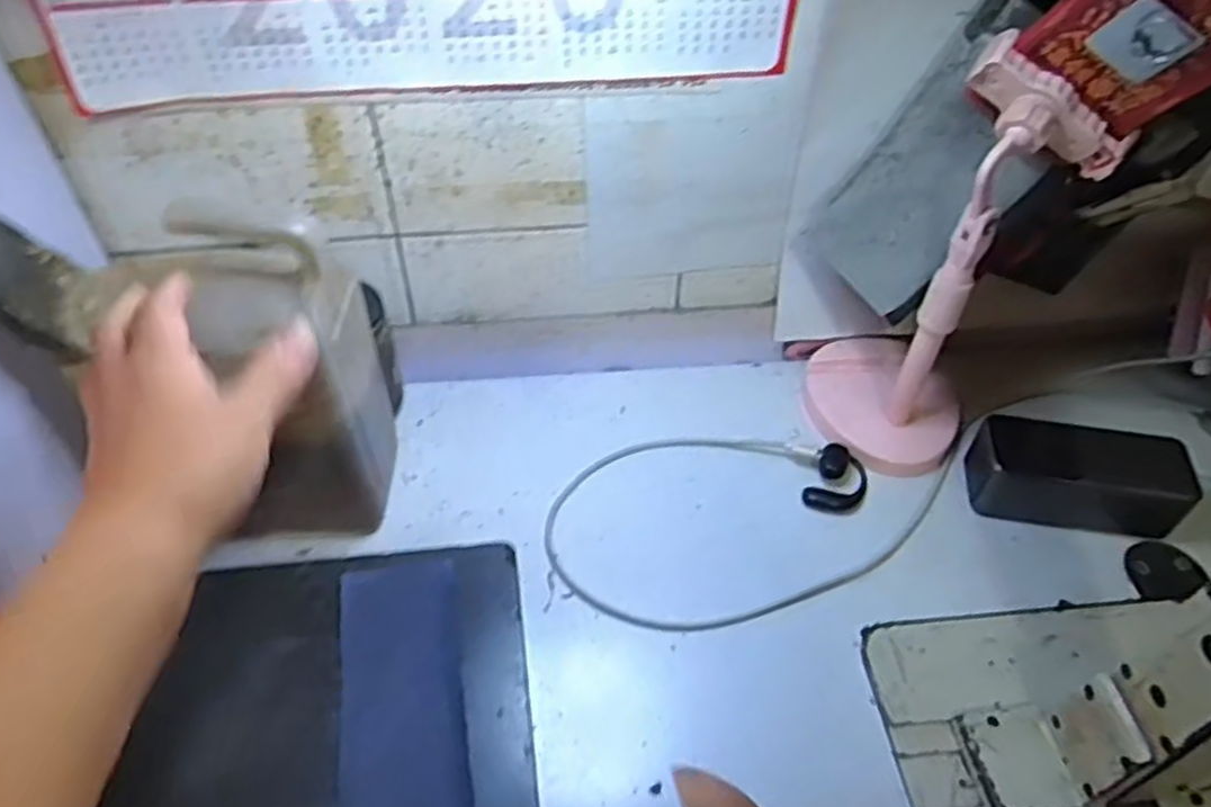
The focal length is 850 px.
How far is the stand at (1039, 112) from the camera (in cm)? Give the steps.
Opposite edges: (1065, 82), (847, 450)
Real span: about 27.5 cm
Span in the image = sqrt((1065 - 847)^2 + (450 - 82)^2) = 428 px
Depth = focal length * real span / span in the image = 850 * 27.5 / 428 = 54.6 cm
